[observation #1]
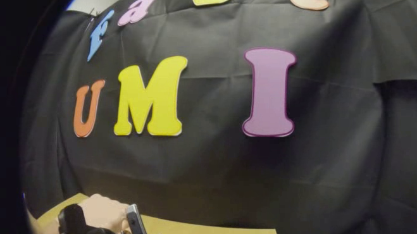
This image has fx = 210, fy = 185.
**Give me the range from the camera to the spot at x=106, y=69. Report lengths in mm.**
~870 mm.

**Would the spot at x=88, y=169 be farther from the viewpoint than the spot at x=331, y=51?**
Yes.

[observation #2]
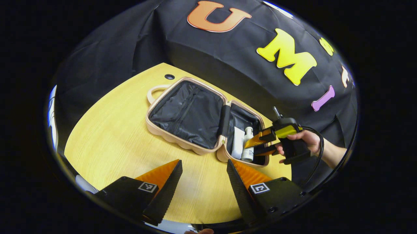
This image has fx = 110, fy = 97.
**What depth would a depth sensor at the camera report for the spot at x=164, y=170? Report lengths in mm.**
~99 mm.

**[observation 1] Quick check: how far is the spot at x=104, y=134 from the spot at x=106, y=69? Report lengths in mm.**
~339 mm.

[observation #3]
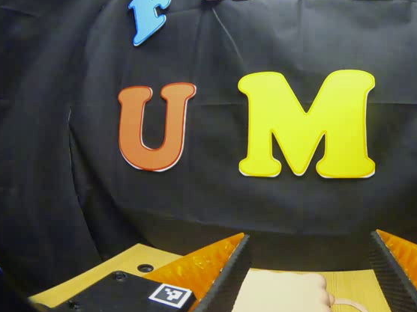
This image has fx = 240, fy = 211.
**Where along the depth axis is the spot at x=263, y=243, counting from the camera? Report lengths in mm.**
~577 mm.

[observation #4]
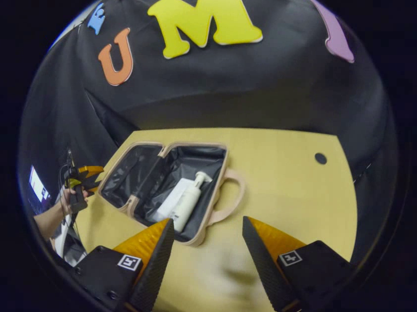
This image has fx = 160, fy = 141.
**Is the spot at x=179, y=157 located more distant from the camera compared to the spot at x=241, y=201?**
Yes.

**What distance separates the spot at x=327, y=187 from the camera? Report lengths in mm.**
~388 mm.

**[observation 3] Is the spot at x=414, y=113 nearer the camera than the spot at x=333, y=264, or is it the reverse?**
The spot at x=414, y=113.

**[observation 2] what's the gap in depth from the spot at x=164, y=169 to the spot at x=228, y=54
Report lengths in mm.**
~286 mm.

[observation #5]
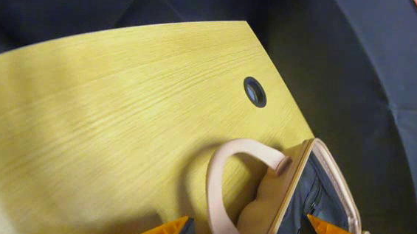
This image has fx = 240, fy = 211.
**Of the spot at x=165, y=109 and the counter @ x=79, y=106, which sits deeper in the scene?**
The spot at x=165, y=109.

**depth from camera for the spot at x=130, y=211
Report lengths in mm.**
~147 mm.

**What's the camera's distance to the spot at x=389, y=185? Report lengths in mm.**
~359 mm.

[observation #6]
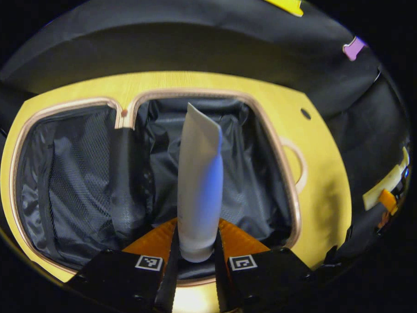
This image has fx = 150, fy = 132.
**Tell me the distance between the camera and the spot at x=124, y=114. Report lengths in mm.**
~168 mm.

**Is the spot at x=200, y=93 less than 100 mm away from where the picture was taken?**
No.

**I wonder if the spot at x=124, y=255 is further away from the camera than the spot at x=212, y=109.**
No.

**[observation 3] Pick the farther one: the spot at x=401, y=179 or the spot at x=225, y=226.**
The spot at x=225, y=226.

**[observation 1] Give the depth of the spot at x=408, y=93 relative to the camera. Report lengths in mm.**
~487 mm.

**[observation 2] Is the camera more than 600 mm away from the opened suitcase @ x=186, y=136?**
No.

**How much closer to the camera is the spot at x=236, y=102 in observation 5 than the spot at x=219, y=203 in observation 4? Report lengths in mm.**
174 mm.

